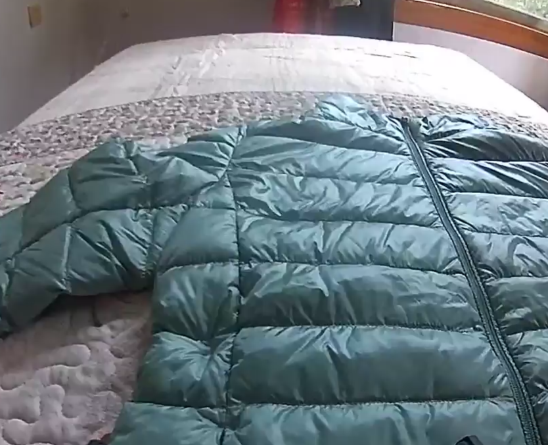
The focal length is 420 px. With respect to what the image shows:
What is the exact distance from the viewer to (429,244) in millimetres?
263

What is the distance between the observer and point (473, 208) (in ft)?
1.012

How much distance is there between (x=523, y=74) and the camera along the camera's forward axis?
1.837 metres

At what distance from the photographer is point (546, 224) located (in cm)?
29.1

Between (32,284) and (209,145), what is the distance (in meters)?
0.197

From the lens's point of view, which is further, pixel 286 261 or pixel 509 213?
pixel 509 213

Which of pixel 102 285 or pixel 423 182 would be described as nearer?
pixel 102 285

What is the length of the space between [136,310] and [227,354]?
7.8 centimetres

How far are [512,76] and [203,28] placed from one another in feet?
5.132

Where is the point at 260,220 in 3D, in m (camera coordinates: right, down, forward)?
(-0.009, -0.001, 0.280)

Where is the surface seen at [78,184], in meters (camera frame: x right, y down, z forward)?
(-0.147, -0.035, 0.292)

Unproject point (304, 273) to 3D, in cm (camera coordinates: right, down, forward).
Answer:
(1.7, 2.8, 22.8)

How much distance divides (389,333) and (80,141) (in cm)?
44.5

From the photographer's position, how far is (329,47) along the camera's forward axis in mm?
945

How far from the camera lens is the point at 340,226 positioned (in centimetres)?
27.4

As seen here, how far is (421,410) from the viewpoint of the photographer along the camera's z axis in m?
0.161

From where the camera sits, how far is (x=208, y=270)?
23.3cm

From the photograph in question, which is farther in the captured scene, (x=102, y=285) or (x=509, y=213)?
(x=509, y=213)

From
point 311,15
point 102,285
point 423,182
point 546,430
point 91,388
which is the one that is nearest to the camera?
point 546,430

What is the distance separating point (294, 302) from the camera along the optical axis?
212mm

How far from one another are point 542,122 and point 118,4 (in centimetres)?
197.7

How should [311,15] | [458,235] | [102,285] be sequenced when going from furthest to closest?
1. [311,15]
2. [458,235]
3. [102,285]

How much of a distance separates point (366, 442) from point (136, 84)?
70.8 cm
